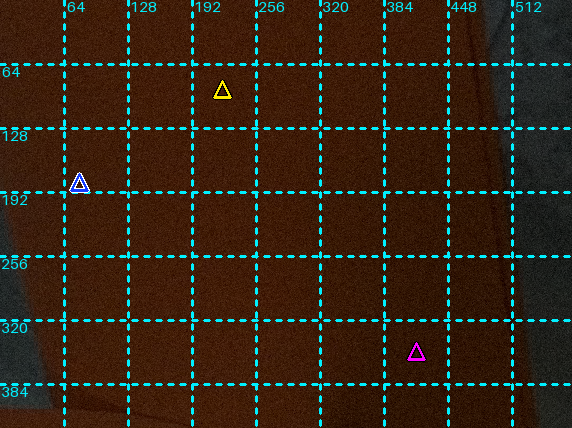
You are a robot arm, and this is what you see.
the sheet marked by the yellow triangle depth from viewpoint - 0.09 meters
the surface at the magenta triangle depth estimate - 0.08 meters
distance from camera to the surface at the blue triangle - 0.13 meters
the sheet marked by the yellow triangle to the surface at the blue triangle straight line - 0.04 meters
